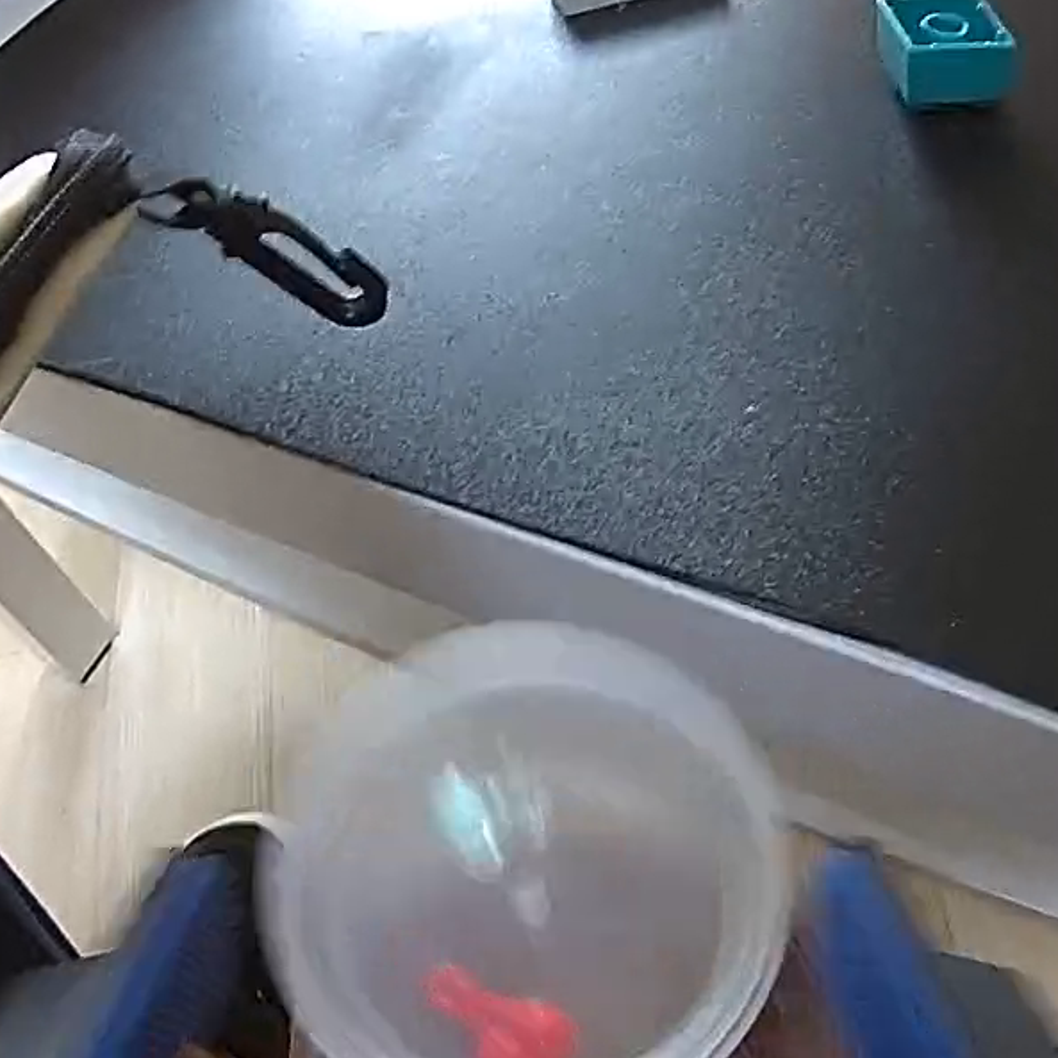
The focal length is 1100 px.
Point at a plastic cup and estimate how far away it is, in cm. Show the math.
Location: (536, 871)
Edge pixels: (285, 821), (781, 958)
Span in pixels = √((781 - 285)² + (958 - 821)²) = 515 px
Real span ≈ 5.4 cm
Distance from the camera = focal length × real span / span in pixels = 1100 × 5.4 / 515 = 11.5 cm
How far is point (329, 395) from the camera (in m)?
0.248
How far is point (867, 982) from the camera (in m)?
0.097
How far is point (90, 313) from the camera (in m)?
0.286
